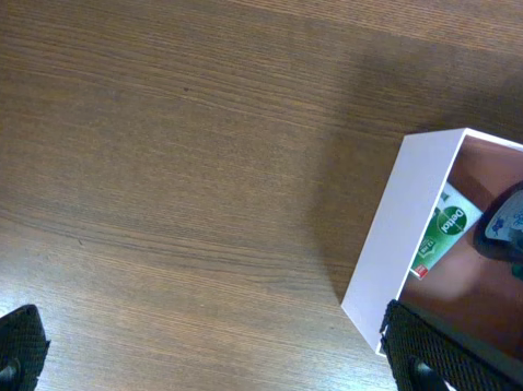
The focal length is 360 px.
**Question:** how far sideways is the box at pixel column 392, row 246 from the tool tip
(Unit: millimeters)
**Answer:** right by 152

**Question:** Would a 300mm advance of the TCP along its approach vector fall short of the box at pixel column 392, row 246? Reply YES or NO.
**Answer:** NO.

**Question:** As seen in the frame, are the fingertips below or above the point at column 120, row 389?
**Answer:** Above.

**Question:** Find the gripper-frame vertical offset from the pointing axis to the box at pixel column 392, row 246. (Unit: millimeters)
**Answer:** down by 103

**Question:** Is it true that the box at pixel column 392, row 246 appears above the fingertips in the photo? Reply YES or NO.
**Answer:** YES.

